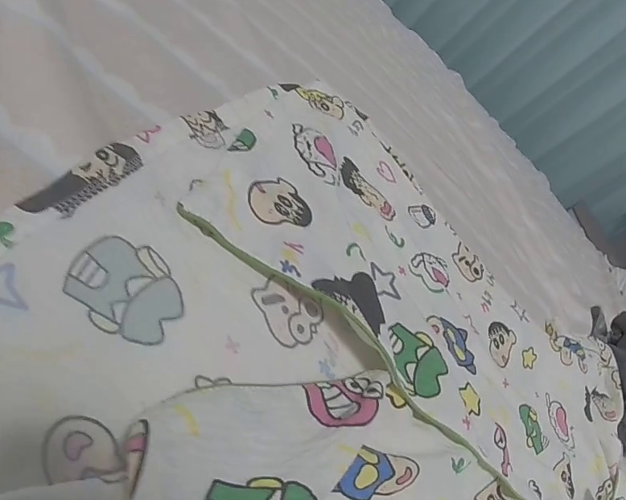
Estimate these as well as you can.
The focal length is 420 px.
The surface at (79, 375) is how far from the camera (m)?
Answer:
0.123 m
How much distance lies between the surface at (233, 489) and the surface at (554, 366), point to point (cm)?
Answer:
39.1 cm
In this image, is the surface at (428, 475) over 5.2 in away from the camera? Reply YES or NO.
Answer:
YES
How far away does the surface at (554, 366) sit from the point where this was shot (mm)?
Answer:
395 mm
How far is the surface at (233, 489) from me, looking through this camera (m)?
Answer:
0.129 m
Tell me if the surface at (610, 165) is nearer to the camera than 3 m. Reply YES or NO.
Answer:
YES
